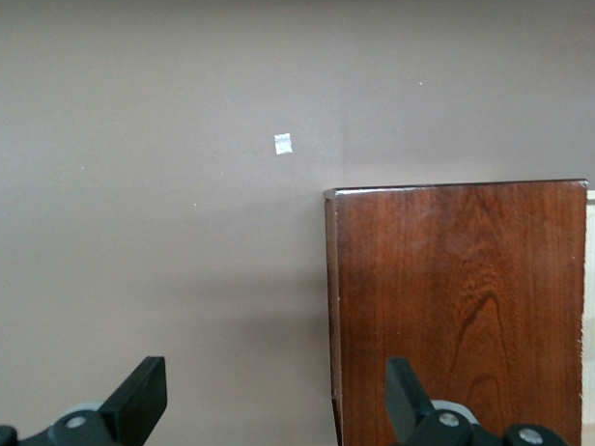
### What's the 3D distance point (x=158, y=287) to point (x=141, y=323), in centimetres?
approx 6.8 centimetres

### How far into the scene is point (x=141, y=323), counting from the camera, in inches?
The camera is 23.6 inches from point (x=141, y=323).

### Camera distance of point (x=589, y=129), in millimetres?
Estimated at 576 millimetres.

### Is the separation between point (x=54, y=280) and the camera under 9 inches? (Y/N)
N

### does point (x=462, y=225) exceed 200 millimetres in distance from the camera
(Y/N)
Y

